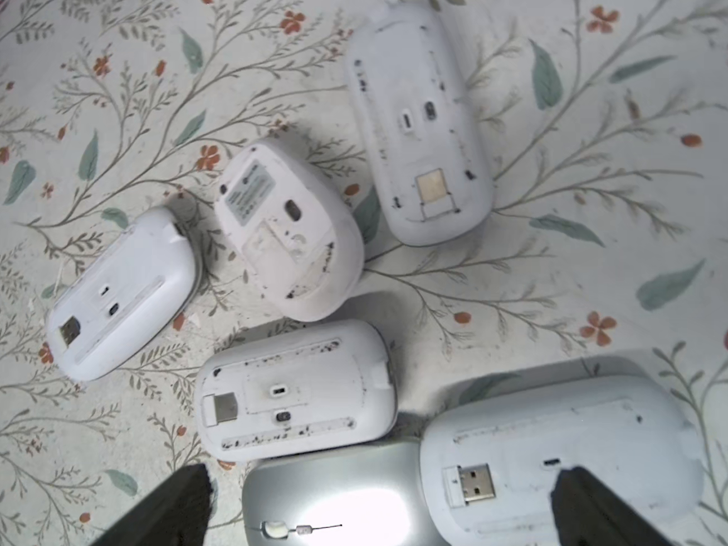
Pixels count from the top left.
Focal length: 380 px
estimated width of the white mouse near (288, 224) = 2.2 in.
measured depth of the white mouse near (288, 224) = 7.1 in.
